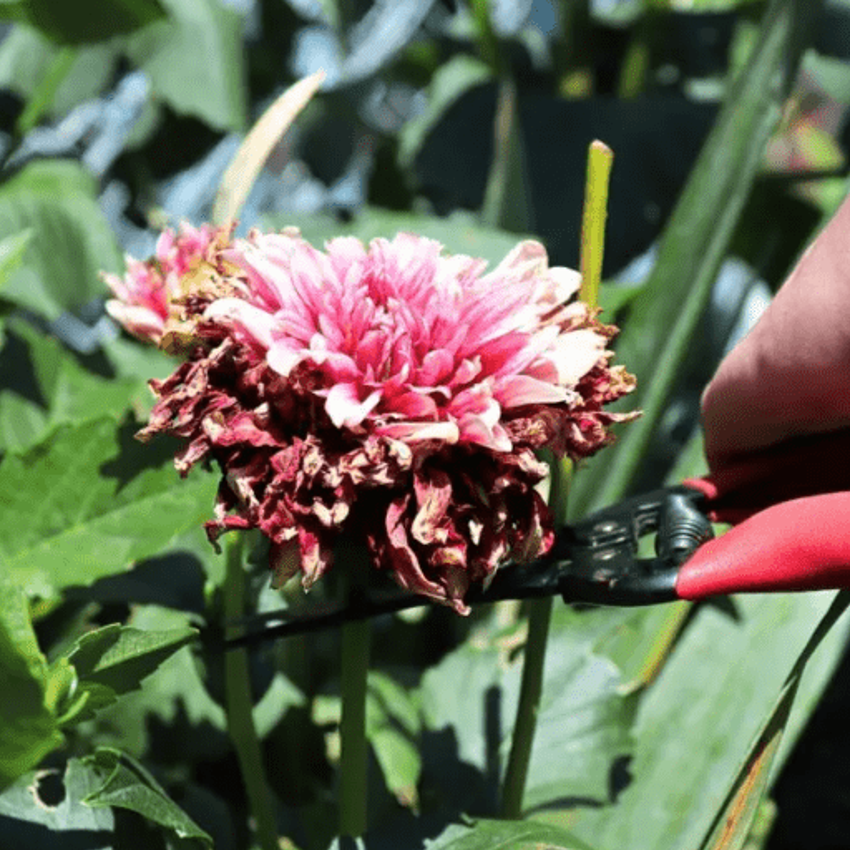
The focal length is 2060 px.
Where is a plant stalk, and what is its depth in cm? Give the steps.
Location: (555, 500)
Endpoints: (510, 819), (605, 146)
Span in pixels = √((605 − 510)² + (819 − 146)²) = 680 px
Actual span ≈ 13.5 cm
Depth = focal length × actual span ÷ span in pixels = 2060 × 13.5 ÷ 680 = 40.9 cm
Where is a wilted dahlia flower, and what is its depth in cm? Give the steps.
Location: (385, 402)
Endpoints: (153, 382), (628, 415)
Span in pixels = √((628 − 153)² + (415 − 382)²) = 476 px
Actual span ≈ 8.3 cm
Depth = focal length × actual span ÷ span in pixels = 2060 × 8.3 ÷ 476 = 35.9 cm
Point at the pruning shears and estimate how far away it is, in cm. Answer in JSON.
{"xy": [762, 550], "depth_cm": 36.7}
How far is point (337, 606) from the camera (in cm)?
39.3
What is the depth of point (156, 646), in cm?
36.3
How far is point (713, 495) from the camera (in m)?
0.407
